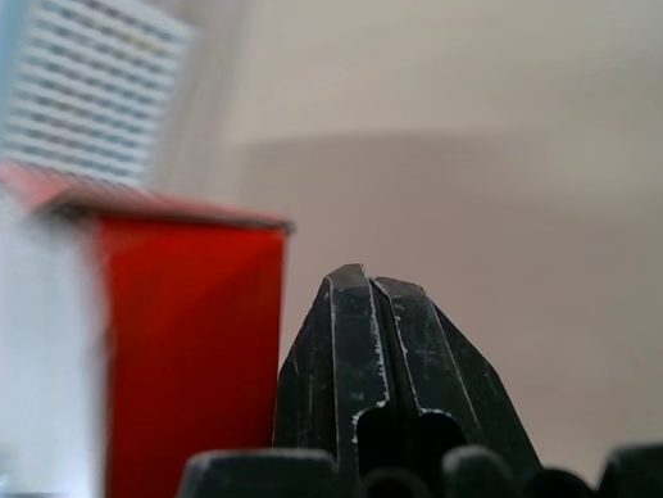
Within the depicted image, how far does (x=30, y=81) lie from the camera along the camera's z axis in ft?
1.136

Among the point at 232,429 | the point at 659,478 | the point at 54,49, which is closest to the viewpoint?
the point at 659,478

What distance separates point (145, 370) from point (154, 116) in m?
0.341

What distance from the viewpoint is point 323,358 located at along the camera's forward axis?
0.239ft

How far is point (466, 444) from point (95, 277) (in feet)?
0.182

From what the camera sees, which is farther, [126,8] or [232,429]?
[126,8]

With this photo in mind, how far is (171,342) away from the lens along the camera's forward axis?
0.254ft

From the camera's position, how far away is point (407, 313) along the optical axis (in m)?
0.077

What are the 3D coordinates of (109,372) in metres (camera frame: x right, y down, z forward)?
(-0.032, 0.018, 0.073)

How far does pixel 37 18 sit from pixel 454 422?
1.264 ft

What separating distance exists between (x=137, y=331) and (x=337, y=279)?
3.3 cm

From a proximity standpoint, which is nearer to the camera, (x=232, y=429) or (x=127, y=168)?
(x=232, y=429)

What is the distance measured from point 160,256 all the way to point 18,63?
13.50 inches

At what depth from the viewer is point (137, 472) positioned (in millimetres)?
73

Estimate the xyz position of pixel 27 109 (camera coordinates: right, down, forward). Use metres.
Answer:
(-0.210, -0.096, 0.352)

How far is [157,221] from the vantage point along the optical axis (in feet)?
0.257

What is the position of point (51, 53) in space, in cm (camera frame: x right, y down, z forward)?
(-18.9, -13.2, 34.5)

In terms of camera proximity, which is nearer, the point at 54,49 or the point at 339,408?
the point at 339,408

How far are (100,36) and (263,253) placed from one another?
34.7cm

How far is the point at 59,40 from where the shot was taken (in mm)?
344

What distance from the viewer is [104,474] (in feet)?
0.232

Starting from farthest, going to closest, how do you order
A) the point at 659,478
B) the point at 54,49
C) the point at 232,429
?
the point at 54,49, the point at 232,429, the point at 659,478

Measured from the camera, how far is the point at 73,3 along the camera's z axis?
1.128ft
